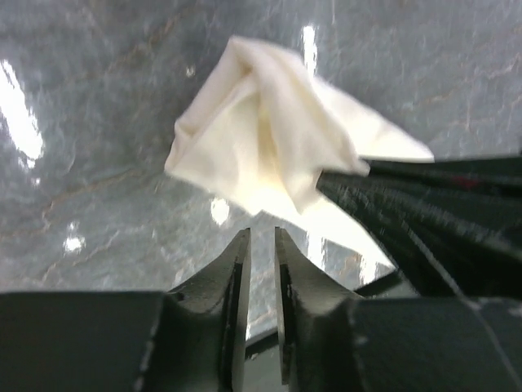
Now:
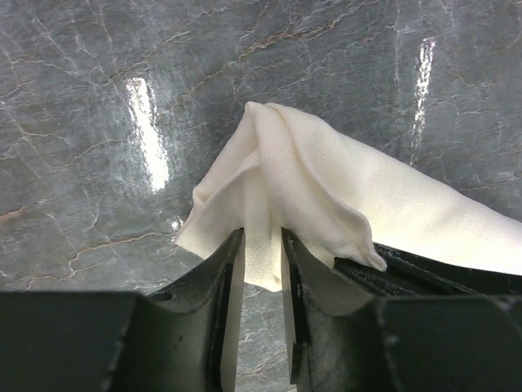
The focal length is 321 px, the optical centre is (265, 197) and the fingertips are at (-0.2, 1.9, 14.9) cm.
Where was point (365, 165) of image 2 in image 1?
[326, 94]
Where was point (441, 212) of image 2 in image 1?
[376, 132]
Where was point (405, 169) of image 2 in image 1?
[350, 97]
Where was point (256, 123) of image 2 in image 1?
[247, 53]
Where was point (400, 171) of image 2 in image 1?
[347, 99]
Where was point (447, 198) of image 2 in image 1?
[377, 121]
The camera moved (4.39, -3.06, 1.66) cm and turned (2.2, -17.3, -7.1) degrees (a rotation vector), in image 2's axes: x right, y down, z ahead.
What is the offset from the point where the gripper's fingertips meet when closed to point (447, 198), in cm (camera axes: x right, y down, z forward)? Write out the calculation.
Match in image 1: (377, 121)
Lens distortion: small
With the camera's turn undone = (377, 121) rotated by (-2.2, 17.3, 7.1) degrees = (511, 145)
Disparity in x = 511 - 447 = 64 px
Pixels from centre = 511 - 265 = 246 px
Depth = (focal length * move right - pixels from centre * move ahead) / disparity = (321 * 4.39 - 246 * 1.66) / 64 = (1409.19 - 408.36) / 64 = 1000.83 / 64 = 15.6 cm
Right of the camera = (x - centre x) * depth / focal length = (447 - 265) * 15.6 / 321 = 8.8 cm
Down from the camera = (y - centre y) * depth / focal length = (198 - 197) * 15.6 / 321 = 0.0 cm
Offset = (right, down, depth) - fingertips = (8.8, 0.0, 15.6) - (-0.2, 1.9, 14.9) = (9.0, -1.9, 0.7) cm
If I closed now, would that point be between the fingertips? no
